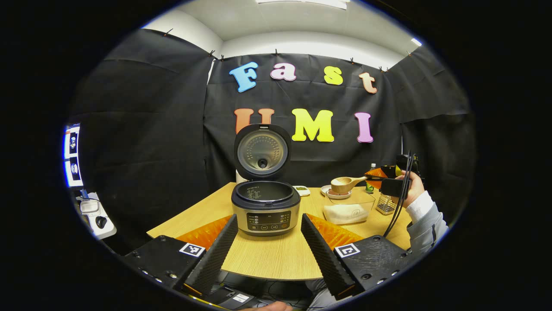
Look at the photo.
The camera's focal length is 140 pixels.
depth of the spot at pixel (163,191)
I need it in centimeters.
About 63.7 cm
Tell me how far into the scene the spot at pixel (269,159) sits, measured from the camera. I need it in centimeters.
About 54.6 cm
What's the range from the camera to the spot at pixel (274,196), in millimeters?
About 496 mm
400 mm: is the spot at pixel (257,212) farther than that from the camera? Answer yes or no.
No
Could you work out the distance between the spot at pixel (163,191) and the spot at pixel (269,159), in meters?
About 0.736 m
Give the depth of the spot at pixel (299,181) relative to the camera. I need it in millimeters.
About 1008 mm
